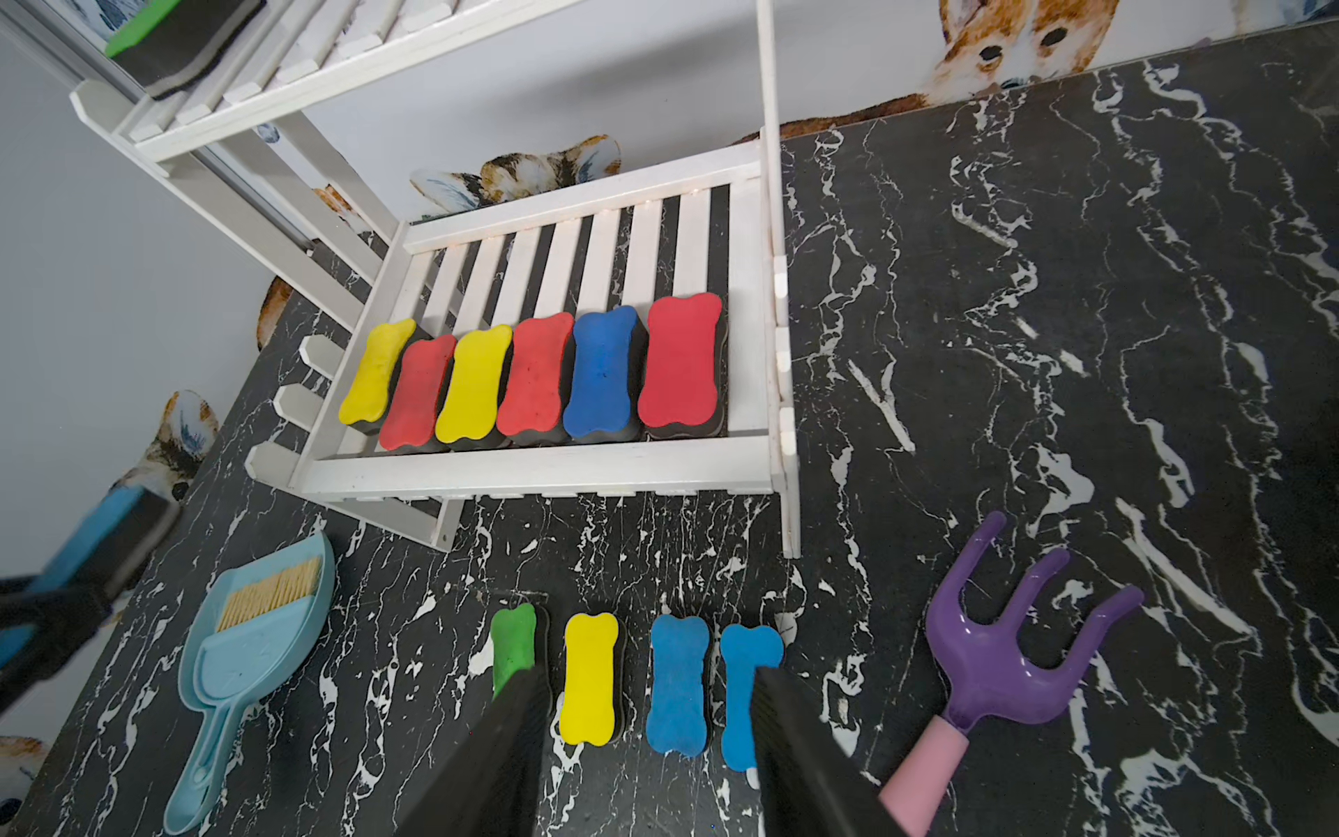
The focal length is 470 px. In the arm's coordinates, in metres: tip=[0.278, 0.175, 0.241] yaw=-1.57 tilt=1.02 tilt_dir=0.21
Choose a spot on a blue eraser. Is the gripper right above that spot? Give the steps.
Blue eraser: pixel (681, 637)
Where the gripper would land: (770, 706)
Gap right in the picture ≈ -0.049 m
Gap up in the picture ≈ 0.035 m
Picture right, in the arm's axes = (cos(yaw), sin(yaw)) = (cos(-1.57), sin(-1.57)) = (0.001, -1.000)
Picture up, in the arm's axes = (-sin(yaw), cos(yaw)) = (1.000, 0.001)
Move = gap right × picture right + gap up × picture up = -0.049 × (0.001, -1.000) + 0.035 × (1.000, 0.001) = (0.035, 0.049) m
New position = tip + move = (0.278, 0.175) + (0.035, 0.049) = (0.313, 0.224) m
Length of the move = √(0.035² + 0.049²) = 0.060 m
Lined up (within 0.02 m)? 0.060 ≥ 0.02, so no
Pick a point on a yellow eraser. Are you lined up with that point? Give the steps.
Yellow eraser: pixel (593, 632)
Where the gripper would land: (770, 706)
Gap right in the picture ≈ -0.110 m
Gap up in the picture ≈ 0.041 m
Picture right, in the arm's axes = (cos(yaw), sin(yaw)) = (cos(-1.57), sin(-1.57)) = (0.001, -1.000)
Picture up, in the arm's axes = (-sin(yaw), cos(yaw)) = (1.000, 0.001)
Move = gap right × picture right + gap up × picture up = -0.110 × (0.001, -1.000) + 0.041 × (1.000, 0.001) = (0.041, 0.110) m
New position = tip + move = (0.278, 0.175) + (0.041, 0.110) = (0.319, 0.285) m
Length of the move = √(0.041² + 0.110²) = 0.117 m
Lined up (within 0.02 m)? 0.117 ≥ 0.02, so no
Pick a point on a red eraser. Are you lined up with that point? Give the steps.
Red eraser: pixel (420, 390)
Where the gripper would land: (770, 706)
Gap right in the picture ≈ -0.165 m
Gap up in the picture ≈ 0.147 m
Picture right, in the arm's axes = (cos(yaw), sin(yaw)) = (cos(-1.57), sin(-1.57)) = (0.001, -1.000)
Picture up, in the arm's axes = (-sin(yaw), cos(yaw)) = (1.000, 0.001)
Move = gap right × picture right + gap up × picture up = -0.165 × (0.001, -1.000) + 0.147 × (1.000, 0.001) = (0.147, 0.165) m
New position = tip + move = (0.278, 0.175) + (0.147, 0.165) = (0.425, 0.340) m
Length of the move = √(0.147² + 0.165²) = 0.221 m
Lined up (within 0.02 m)? 0.221 ≥ 0.02, so no
